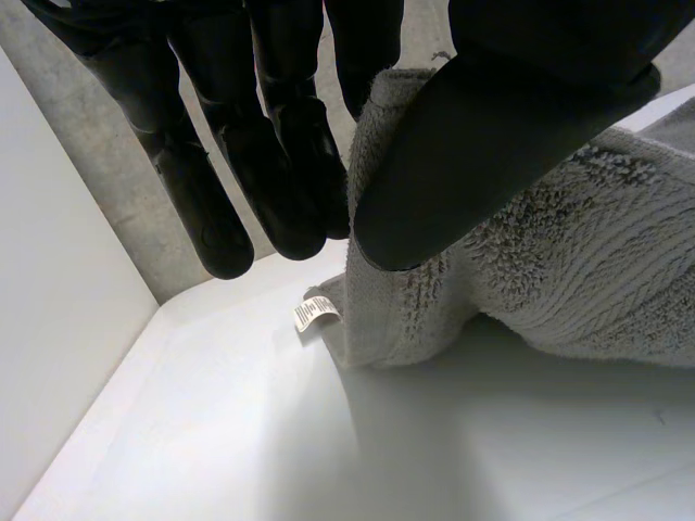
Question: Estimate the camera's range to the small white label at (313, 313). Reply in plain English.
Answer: Maybe 39.8 centimeters.

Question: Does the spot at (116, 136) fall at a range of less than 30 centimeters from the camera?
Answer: no

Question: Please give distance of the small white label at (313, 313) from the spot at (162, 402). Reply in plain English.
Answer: 15.5 centimeters or so.

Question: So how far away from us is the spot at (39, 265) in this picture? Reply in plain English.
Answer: It's 45.0 centimeters away.

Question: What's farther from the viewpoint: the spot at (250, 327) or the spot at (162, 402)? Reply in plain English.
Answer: Farther: the spot at (250, 327)

